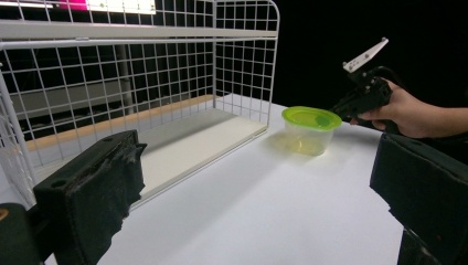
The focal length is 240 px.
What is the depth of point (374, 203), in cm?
31.0
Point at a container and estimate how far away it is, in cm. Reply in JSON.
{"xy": [311, 128], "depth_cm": 37.9}
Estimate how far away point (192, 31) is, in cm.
27.8
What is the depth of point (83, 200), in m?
0.060
